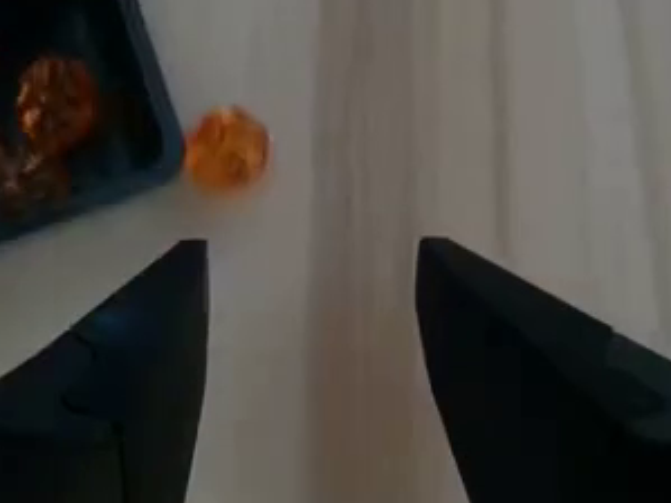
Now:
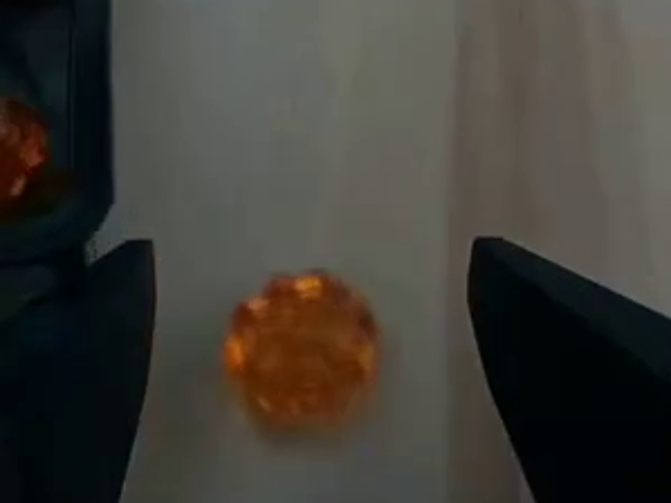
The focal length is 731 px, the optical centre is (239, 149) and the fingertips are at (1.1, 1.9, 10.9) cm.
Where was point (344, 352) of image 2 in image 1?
[249, 156]
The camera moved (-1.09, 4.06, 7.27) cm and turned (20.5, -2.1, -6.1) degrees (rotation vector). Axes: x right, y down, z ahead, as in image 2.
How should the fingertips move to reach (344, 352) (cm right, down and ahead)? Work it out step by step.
Match in image 1: (249, 156)
Lens distortion: small
Without the rotation = (249, 156) rotated by (-20.5, 2.1, 6.1) degrees = (262, 433)
Disparity in x = 262 − 344 = -82 px
Pixels from centre = 262 − 239 = 23 px
Depth = (focal length × move right − pixels from centre × move ahead) / disparity = (731 × (-1.09) − 23 × 7.27) / (-82) = (-796.79 − 167.21) / (-82) = -964 / (-82) = 11.8 cm
Right of the camera = (x − centre x) × depth / focal length = (344 − 239) × 11.8 / 731 = 1.7 cm
Down from the camera = (y − centre y) × depth / focal length = (352 − 149) × 11.8 / 731 = 3.3 cm
Offset = (right, down, depth) − fingertips = (1.7, 3.3, 11.8) − (1.1, 1.9, 10.9) = (0.6, 1.4, 0.9) cm
Between the fingers? maybe
